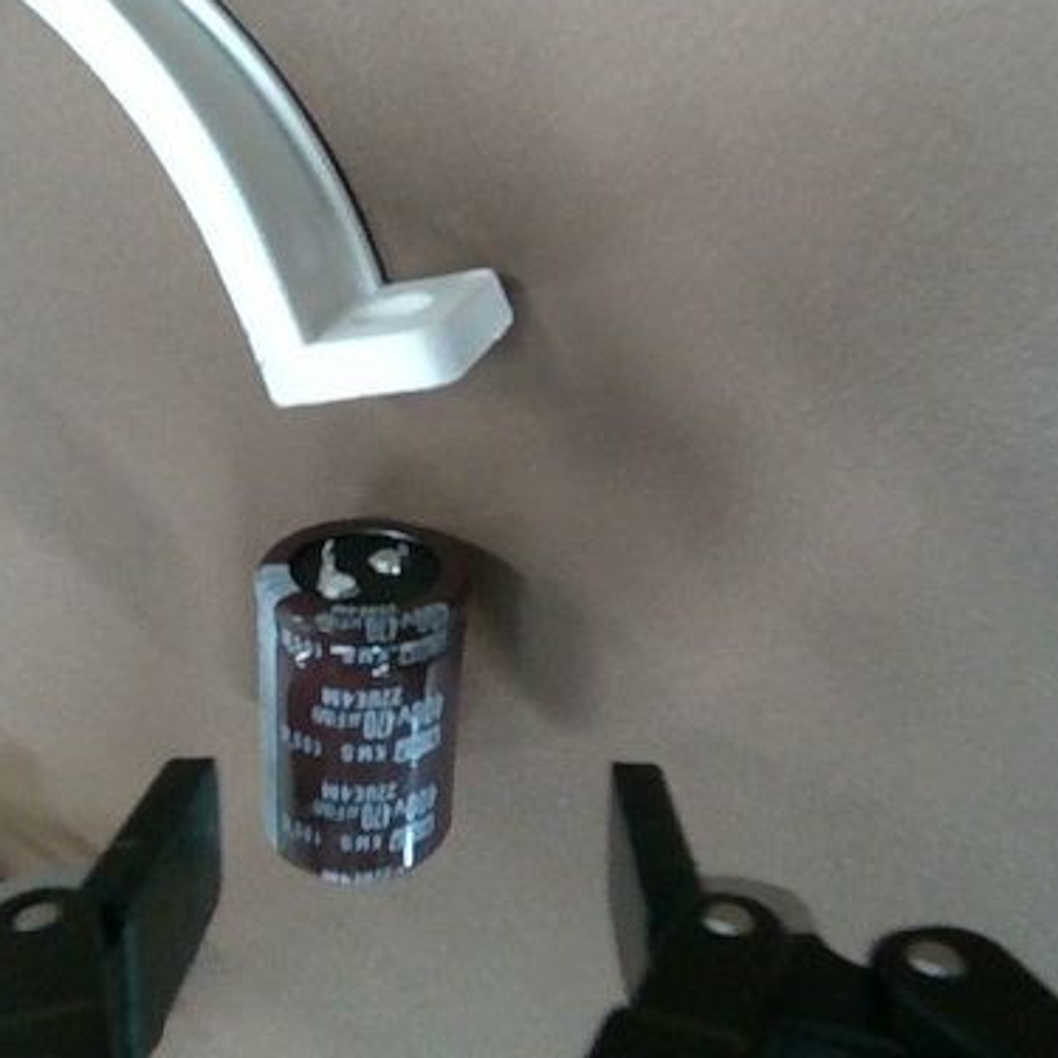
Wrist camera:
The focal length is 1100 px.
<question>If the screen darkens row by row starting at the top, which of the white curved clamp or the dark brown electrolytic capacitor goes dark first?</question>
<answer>the white curved clamp</answer>
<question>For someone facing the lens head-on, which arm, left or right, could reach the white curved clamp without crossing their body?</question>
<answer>right</answer>
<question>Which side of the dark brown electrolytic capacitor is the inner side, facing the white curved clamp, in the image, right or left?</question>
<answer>left</answer>
